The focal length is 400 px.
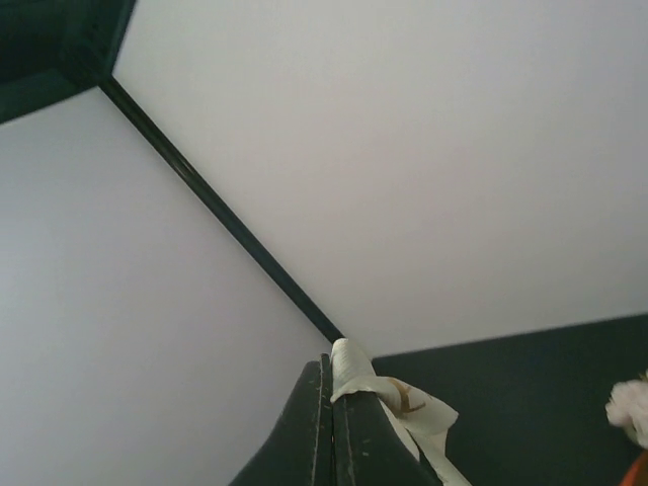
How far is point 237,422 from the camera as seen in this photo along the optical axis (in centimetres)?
83.8

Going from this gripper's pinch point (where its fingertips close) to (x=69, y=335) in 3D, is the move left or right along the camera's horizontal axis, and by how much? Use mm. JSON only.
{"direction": "left", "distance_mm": 452}

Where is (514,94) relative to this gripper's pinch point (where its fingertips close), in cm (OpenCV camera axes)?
(26.2, -23.6, 43.8)

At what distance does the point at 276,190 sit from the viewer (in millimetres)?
864

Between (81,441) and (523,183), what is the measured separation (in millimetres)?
837

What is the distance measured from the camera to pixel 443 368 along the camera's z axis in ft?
2.715

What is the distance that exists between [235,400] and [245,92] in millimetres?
634

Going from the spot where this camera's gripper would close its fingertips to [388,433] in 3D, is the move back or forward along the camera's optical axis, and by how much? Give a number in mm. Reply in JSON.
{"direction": "back", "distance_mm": 36}

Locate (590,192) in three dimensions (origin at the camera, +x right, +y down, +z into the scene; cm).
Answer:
(38.7, -7.4, 56.0)

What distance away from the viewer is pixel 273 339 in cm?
95.8

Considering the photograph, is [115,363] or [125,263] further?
[125,263]

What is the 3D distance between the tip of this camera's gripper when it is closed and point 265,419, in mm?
871

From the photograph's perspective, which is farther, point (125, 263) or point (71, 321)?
point (125, 263)

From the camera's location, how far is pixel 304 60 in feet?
2.141

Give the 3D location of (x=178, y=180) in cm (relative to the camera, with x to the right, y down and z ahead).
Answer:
(-33.4, -15.0, 93.4)

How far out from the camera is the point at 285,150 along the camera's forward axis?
78.6 cm

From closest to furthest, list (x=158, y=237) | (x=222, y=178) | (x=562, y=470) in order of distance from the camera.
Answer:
1. (x=562, y=470)
2. (x=158, y=237)
3. (x=222, y=178)

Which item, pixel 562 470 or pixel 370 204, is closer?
pixel 562 470

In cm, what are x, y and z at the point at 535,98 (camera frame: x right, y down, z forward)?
(28.7, -19.5, 52.4)

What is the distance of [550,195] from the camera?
23.18 inches

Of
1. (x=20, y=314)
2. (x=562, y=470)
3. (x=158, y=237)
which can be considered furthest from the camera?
(x=158, y=237)

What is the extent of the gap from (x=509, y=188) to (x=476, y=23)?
0.799 feet

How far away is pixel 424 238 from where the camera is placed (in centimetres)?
74.7

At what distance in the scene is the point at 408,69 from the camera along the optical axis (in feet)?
1.907

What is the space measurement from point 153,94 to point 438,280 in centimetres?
73.6

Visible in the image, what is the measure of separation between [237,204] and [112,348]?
411 millimetres

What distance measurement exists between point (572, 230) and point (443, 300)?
11.26 inches
